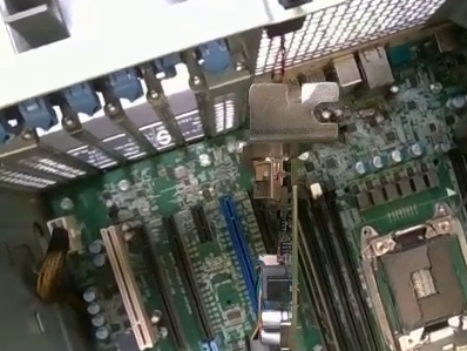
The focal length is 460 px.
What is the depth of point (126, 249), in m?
0.319
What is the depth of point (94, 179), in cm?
32.0
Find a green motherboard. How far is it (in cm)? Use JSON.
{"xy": [385, 177], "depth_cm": 32.1}
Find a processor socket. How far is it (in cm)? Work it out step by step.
Pixel: (419, 269)
Edge pixels: (406, 228), (441, 348)
Apparent size = √((441 − 406)² + (348 − 228)²) = 125 px
Real size ≈ 8.6 cm
Distance = focal length × real size ÷ apparent size = 460 × 8.6 ÷ 125 = 31.6 cm
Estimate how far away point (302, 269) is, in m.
0.321
